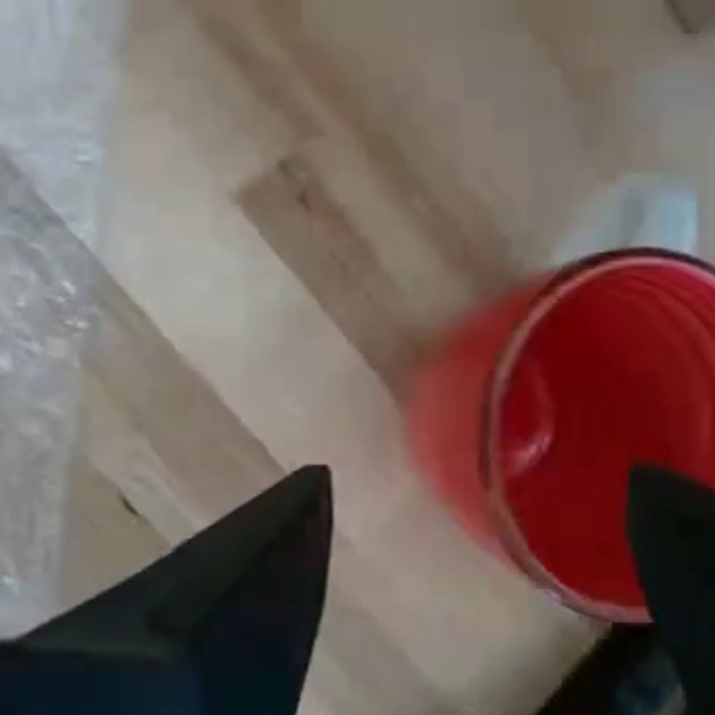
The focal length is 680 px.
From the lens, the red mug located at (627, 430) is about 21.9 cm away.
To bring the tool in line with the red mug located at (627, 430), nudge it right.
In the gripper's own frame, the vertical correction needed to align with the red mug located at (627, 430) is 3.6 cm down.
